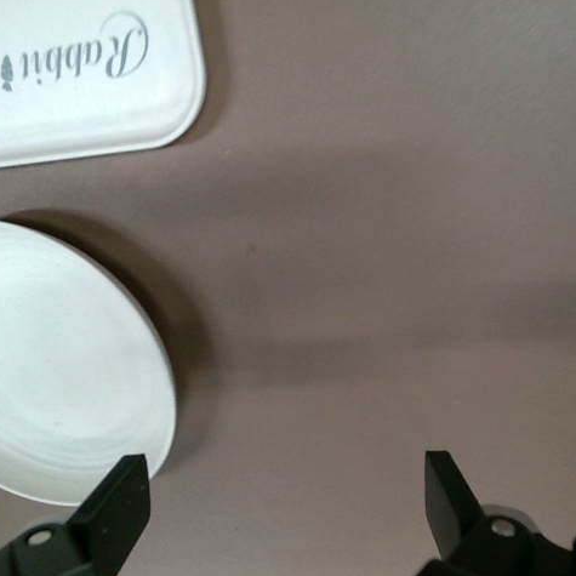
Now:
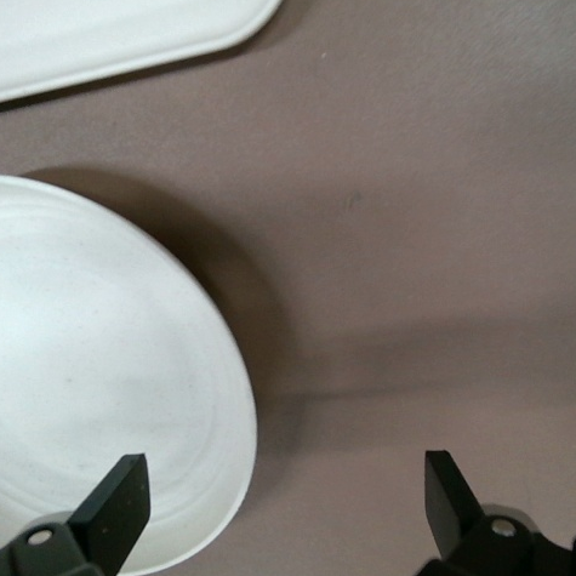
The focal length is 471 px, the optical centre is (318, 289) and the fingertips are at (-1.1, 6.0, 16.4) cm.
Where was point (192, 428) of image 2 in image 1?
[137, 399]
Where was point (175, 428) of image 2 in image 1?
[125, 398]
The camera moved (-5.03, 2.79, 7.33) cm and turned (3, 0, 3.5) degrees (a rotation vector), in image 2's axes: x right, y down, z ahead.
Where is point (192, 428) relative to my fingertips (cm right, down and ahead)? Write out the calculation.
Match in image 1: (137, 399)
Lens distortion: small
With the camera's turn undone = (137, 399) rotated by (-3, 0, -3.5) degrees = (142, 436)
Parallax in x = 142 - 192 = -50 px
Pixels from centre = 142 - 318 = -176 px
Depth = (focal length * move right - pixels from centre * move ahead) / parallax = (471 * (-5.03) - (-176) * 7.33) / (-50) = (-2369.13 - (-1290.08)) / (-50) = -1079.05 / (-50) = 21.6 cm
Right of the camera = (x - centre x) * depth / focal length = (192 - 318) * 21.6 / 471 = -5.8 cm
Down from the camera = (y - centre y) * depth / focal length = (428 - 289) * 21.6 / 471 = 6.4 cm
Offset = (right, down, depth) - fingertips = (-5.8, 6.4, 21.6) - (-1.1, 6.0, 16.4) = (-4.7, 0.4, 5.2) cm
Would closing now pinch that exact spot? no
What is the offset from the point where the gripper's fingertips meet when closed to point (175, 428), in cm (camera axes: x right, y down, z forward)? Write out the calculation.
Match in image 1: (125, 398)
Lens distortion: small
With the camera's turn undone = (125, 398) rotated by (-3, 0, -3.5) degrees = (130, 436)
Parallax in x = 130 - 175 = -45 px
Pixels from centre = 130 - 318 = -188 px
Depth = (focal length * move right - pixels from centre * move ahead) / parallax = (471 * (-5.03) - (-188) * 7.33) / (-45) = (-2369.13 - (-1378.04)) / (-45) = -991.09 / (-45) = 22.0 cm
Right of the camera = (x - centre x) * depth / focal length = (175 - 318) * 22.0 / 471 = -6.7 cm
Down from the camera = (y - centre y) * depth / focal length = (428 - 289) * 22.0 / 471 = 6.5 cm
Offset = (right, down, depth) - fingertips = (-6.7, 6.5, 22.0) - (-1.1, 6.0, 16.4) = (-5.6, 0.5, 5.6) cm
Would closing now pinch that exact spot? no
